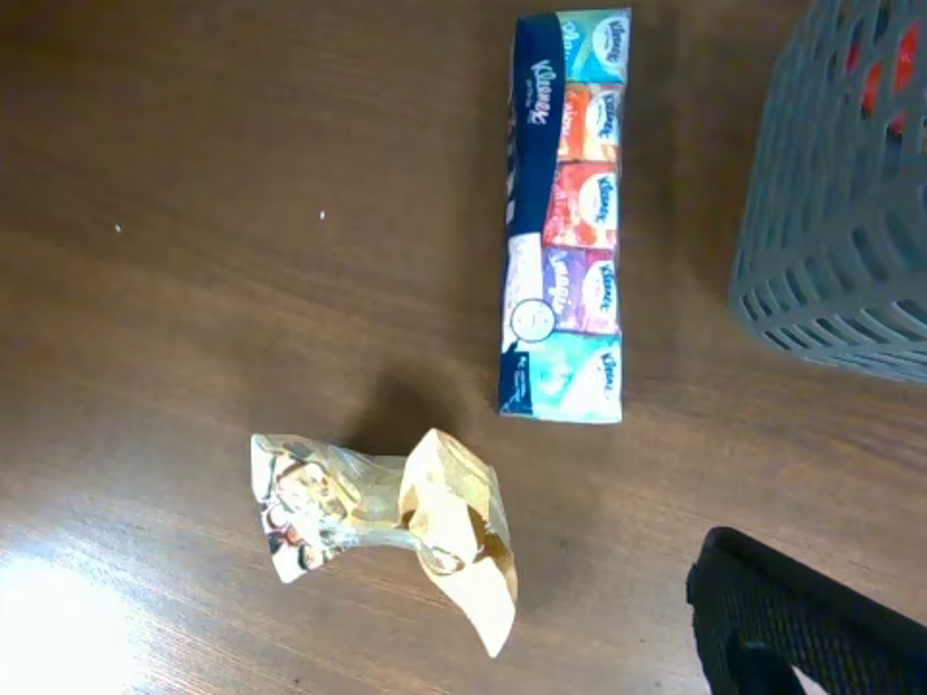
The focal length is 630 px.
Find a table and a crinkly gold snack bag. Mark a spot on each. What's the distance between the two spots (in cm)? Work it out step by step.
Table: pixel (143, 230), depth ~ 49.4 cm
Crinkly gold snack bag: pixel (385, 526), depth ~ 38.1 cm
Difference in the image plane ~ 27.6 cm
Depth difference = 49.4 - 38.1 = 11.3 cm
Distance = sqrt(difference in the image plane**2 + depth difference**2) = sqrt(27.6**2 + 11.3**2) = 29.8 cm
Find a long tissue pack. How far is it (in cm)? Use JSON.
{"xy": [564, 213], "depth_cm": 39.1}
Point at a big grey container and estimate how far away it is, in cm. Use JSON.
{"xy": [889, 194], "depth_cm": 21.6}
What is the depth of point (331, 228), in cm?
47.3
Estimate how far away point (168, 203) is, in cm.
49.4
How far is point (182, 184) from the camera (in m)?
0.494
